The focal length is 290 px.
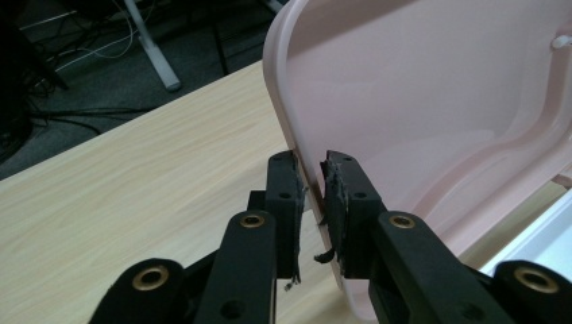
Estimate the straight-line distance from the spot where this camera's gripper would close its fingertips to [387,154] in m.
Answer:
0.079

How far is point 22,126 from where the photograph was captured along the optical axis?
4.057 feet

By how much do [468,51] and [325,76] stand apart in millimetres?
110

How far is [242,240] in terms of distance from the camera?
0.064m

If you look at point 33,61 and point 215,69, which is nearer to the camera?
point 33,61

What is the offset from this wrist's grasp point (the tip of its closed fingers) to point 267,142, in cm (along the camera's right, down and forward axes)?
(-3.4, -3.3, 27.3)

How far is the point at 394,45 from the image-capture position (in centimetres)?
15.6

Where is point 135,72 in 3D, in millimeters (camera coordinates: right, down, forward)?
(-766, -458, 1483)

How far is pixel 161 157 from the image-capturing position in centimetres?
38.0

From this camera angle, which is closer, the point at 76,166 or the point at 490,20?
the point at 490,20

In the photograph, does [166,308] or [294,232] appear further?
[294,232]

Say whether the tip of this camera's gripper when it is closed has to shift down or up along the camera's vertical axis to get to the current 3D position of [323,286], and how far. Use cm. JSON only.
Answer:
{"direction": "down", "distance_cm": 11.3}

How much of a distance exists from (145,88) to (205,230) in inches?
51.80

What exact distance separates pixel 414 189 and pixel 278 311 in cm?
17.2

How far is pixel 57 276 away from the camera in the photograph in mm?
301

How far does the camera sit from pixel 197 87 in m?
1.402

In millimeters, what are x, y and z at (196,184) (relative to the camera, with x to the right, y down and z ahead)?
(-109, 27, 355)

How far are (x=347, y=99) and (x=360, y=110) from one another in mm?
13

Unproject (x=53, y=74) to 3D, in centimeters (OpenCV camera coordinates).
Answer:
(-95.6, -35.8, 119.2)

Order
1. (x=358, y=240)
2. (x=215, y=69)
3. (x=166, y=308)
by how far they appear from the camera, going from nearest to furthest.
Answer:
(x=166, y=308)
(x=358, y=240)
(x=215, y=69)

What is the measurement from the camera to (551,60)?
212mm

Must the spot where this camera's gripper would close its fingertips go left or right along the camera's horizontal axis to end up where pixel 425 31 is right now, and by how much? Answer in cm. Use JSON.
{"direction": "right", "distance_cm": 6.9}

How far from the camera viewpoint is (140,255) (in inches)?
12.15

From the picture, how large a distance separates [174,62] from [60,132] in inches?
24.25

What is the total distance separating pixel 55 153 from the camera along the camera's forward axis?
3.977 feet

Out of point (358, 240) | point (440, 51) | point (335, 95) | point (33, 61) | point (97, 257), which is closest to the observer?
point (358, 240)

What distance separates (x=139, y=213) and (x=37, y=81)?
5.277 ft
